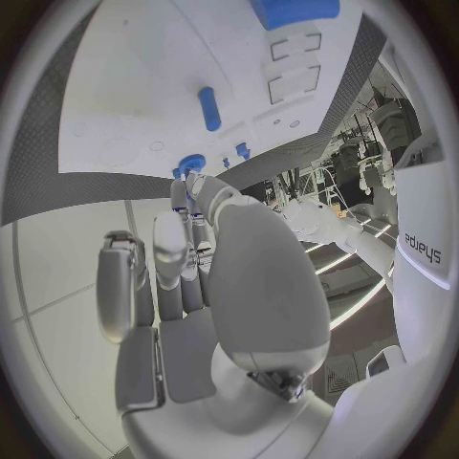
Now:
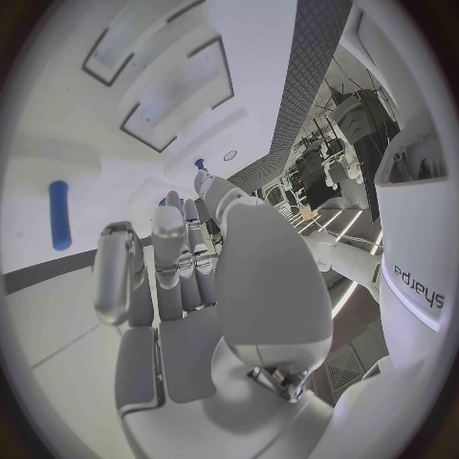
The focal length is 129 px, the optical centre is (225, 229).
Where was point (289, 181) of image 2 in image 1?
[322, 174]
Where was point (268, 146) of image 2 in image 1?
[317, 127]
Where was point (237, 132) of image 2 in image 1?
[303, 109]
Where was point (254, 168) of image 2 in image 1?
[302, 144]
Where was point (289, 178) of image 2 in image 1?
[322, 171]
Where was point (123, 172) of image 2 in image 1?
[233, 108]
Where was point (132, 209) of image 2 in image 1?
[215, 145]
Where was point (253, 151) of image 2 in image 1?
[307, 127]
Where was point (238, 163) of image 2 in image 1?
[295, 133]
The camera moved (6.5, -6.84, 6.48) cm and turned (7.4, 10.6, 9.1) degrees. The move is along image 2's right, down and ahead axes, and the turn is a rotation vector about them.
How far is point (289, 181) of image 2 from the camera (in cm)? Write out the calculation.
Same point in image 1: (322, 174)
Lens distortion: too large to triangulate
Estimated depth ≈ 290.8 cm
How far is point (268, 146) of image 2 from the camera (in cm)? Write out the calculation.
Same point in image 1: (317, 127)
Lens distortion: too large to triangulate
Estimated depth ≈ 23.7 cm
